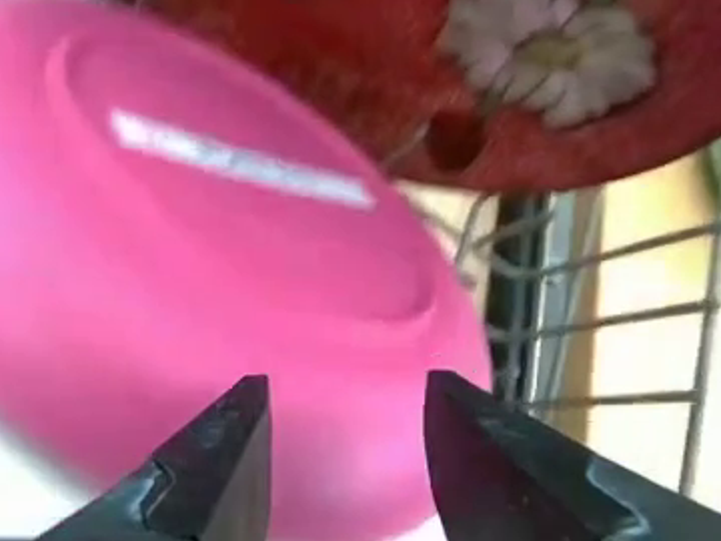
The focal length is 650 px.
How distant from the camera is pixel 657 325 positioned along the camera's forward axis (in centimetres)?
45.1

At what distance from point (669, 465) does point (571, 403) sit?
0.342 feet

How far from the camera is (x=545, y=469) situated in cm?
7.2

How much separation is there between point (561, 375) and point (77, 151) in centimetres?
32.7

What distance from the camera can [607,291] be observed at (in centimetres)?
42.6

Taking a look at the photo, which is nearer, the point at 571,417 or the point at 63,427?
the point at 63,427

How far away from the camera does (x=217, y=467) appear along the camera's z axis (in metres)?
0.07

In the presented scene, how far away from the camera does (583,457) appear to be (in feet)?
0.25

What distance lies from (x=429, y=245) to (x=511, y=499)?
129 millimetres

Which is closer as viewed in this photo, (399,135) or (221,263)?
(221,263)

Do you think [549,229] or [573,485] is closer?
[573,485]

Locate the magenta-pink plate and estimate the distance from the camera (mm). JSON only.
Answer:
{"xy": [141, 259], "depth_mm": 120}

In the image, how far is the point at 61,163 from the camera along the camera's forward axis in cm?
11.6

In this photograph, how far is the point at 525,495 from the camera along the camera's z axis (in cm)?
7.2

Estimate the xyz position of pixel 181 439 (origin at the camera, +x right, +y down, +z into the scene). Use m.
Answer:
(-0.022, 0.020, 0.075)

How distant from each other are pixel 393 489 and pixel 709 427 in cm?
40.1

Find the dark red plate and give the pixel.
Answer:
(483, 41)

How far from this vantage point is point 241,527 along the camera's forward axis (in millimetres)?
72

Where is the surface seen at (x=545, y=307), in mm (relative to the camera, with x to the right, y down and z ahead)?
(103, 22, 383)
